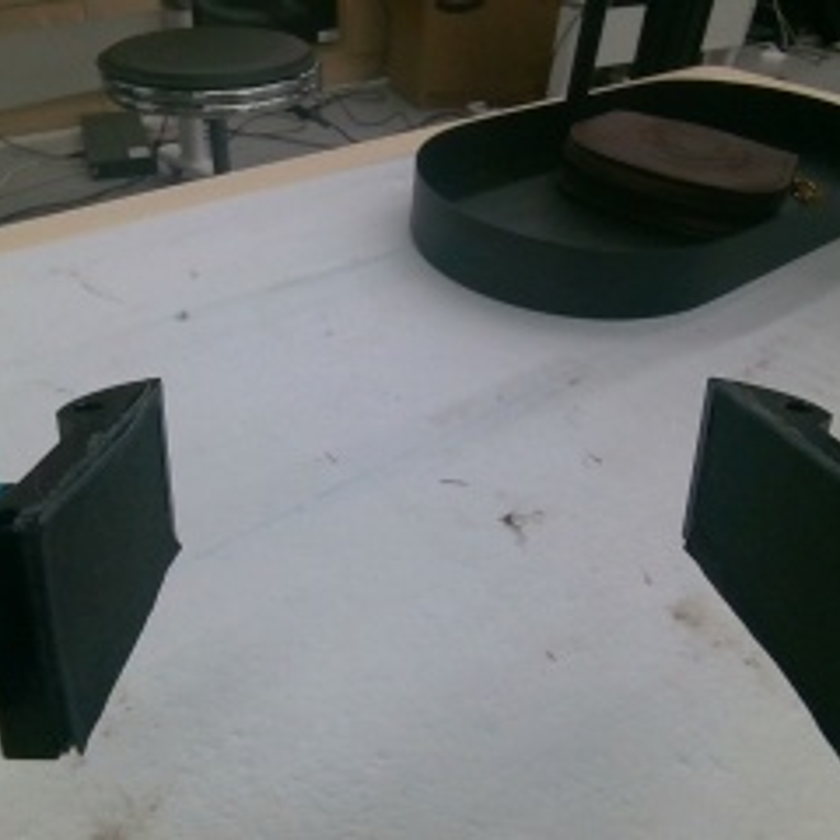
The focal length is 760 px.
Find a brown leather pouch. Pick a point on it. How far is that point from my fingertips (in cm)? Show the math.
Where the fingertips would meet: pixel (429, 470), depth ≈ 11.4 cm
Brown leather pouch: pixel (687, 180), depth ≈ 34.6 cm
Ahead = object depth − fingertip depth = 34.6 − 11.4 = 23.2 cm
Right of the fingertips ≈ 13.8 cm
Down from the fingertips ≈ -11.7 cm
Straight-line distance = √(ahead² + right² + down²) = √(23.2² + 13.8² + (-11.7)²) = 29.4 cm
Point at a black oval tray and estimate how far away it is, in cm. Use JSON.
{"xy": [526, 246], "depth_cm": 29.5}
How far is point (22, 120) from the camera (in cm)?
219.0
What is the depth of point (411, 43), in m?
2.52
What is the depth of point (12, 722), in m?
0.07
